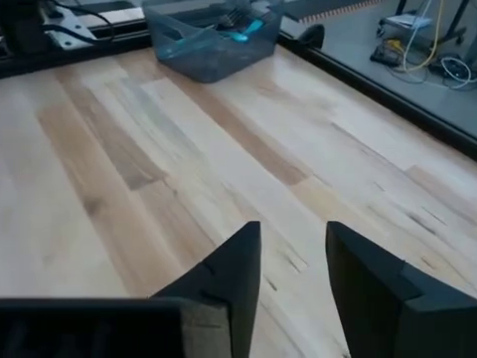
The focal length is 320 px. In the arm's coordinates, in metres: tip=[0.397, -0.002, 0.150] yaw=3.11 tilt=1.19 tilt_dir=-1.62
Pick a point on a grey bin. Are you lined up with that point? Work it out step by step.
Grey bin: pixel (211, 41)
Spot straight below the gripper: below the picture
Error right in the picture: about -0.081 m
Error up in the picture: about 0.377 m
Picture right, in the arm's axes = (cos(yaw), sin(yaw)) = (cos(3.11), sin(3.11)) = (-1.000, 0.032)
Picture up, in the arm's axes = (-sin(yaw), cos(yaw)) = (-0.032, -1.000)
Move = error right * picture right + error up * picture up = -0.081 * (-1.000, 0.032) + 0.377 * (-0.032, -1.000) = (0.069, -0.380) m
Goal = tip + move = (0.397, -0.002) + (0.069, -0.380) = (0.466, -0.382) m
Length of the move = sqrt(0.069^2 + (-0.380)^2) = 0.386 m
Lined up (within 0.02 m)? 0.386 >= 0.02, so no
